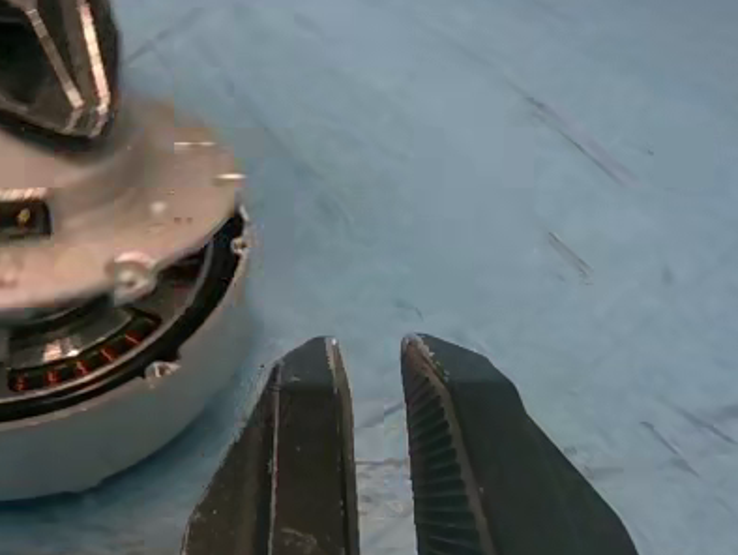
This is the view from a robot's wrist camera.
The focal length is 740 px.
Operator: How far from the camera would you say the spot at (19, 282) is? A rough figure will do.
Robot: Somewhere near 10 centimeters.
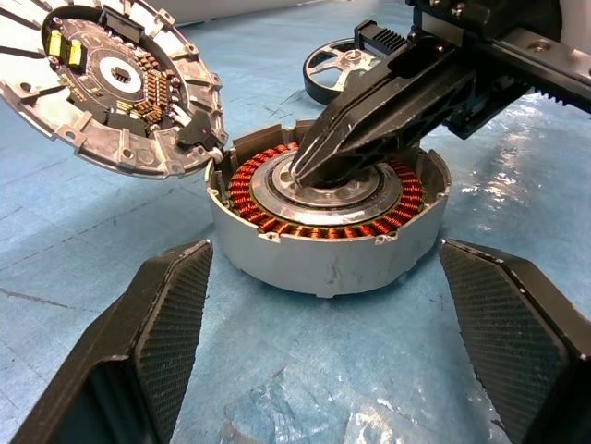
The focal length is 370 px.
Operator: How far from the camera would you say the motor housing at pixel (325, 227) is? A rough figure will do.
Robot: Somewhere near 12 centimeters.
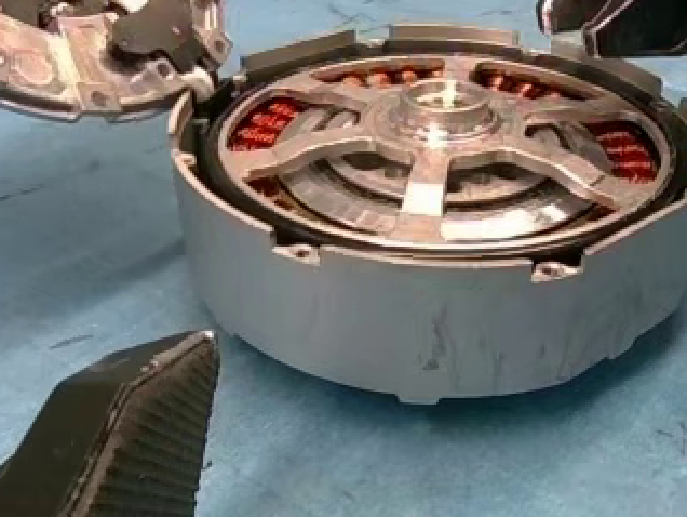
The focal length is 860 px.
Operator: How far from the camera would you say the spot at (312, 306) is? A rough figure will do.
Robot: Somewhere near 12 centimeters.
